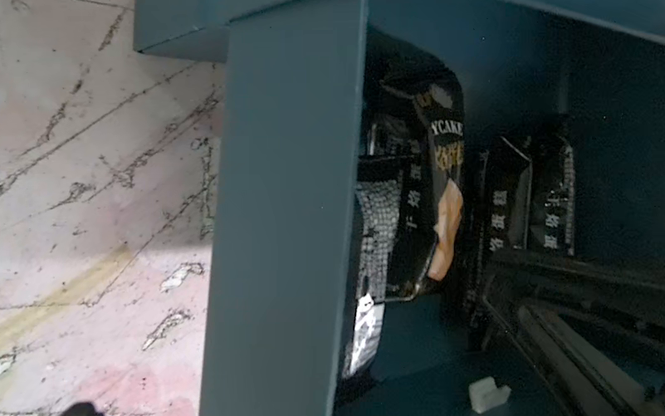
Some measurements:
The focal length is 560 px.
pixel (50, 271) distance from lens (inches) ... 8.4
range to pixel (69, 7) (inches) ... 8.1
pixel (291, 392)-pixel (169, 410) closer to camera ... pixel (291, 392)
